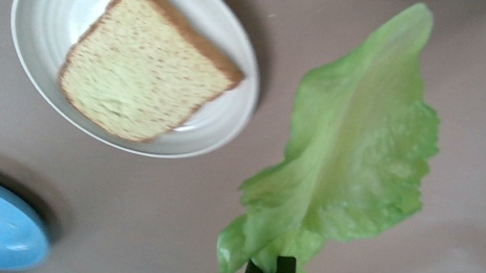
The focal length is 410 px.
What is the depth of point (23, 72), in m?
0.381
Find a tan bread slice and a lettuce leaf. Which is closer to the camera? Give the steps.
Tan bread slice: pixel (139, 72), depth ≈ 34.5 cm
Lettuce leaf: pixel (345, 181), depth ≈ 13.9 cm
Comparison: 13.9 < 34.5
Closer: lettuce leaf
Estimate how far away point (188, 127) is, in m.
0.393
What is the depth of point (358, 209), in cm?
14.3
